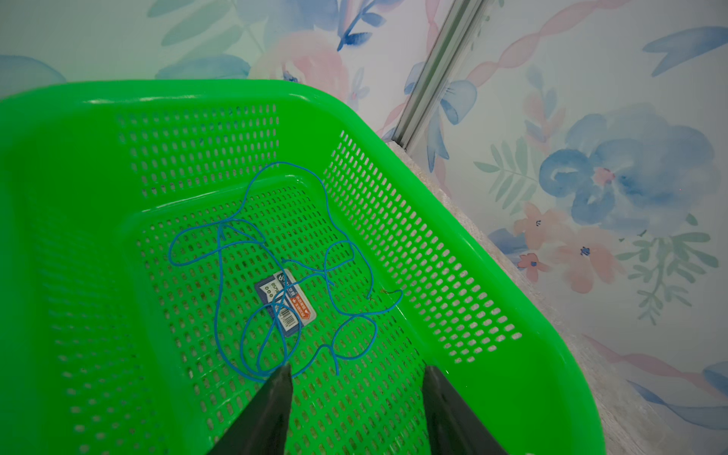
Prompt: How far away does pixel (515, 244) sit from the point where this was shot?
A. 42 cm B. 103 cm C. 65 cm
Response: A

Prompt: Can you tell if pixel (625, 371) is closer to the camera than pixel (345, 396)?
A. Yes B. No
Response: B

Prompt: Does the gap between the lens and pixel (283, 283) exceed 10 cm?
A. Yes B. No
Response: A

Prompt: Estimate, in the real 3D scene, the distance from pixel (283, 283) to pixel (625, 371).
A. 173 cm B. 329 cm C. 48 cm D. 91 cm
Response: C

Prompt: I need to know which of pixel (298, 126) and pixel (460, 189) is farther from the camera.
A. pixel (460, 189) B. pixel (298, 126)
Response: A

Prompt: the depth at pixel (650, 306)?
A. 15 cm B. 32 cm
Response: B

